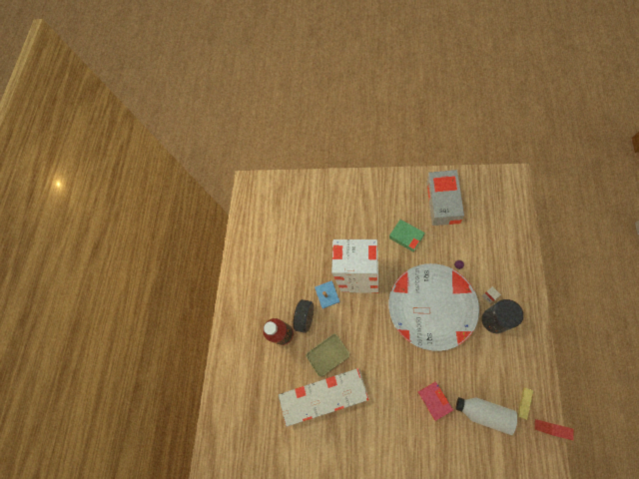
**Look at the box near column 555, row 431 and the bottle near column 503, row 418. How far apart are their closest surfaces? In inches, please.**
Approximately 2.0 in

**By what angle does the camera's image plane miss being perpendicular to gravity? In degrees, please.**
Approximately 22°

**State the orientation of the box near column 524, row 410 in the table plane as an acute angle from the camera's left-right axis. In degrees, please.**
Approximately 69°

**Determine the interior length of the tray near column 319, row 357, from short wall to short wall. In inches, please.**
Approximately 3.8 in

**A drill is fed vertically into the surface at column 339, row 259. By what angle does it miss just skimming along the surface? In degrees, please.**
Approximately 90°

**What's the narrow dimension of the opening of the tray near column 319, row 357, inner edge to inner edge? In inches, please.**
Approximately 2.7 in

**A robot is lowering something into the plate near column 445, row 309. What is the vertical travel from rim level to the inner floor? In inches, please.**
Approximately 0.9 in

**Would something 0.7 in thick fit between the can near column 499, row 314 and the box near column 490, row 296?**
No

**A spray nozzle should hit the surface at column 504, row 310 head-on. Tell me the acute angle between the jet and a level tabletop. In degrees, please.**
Approximately 90°

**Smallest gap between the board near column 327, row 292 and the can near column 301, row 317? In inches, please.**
Approximately 0.8 in

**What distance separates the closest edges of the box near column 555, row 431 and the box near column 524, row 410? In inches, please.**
Approximately 0.7 in

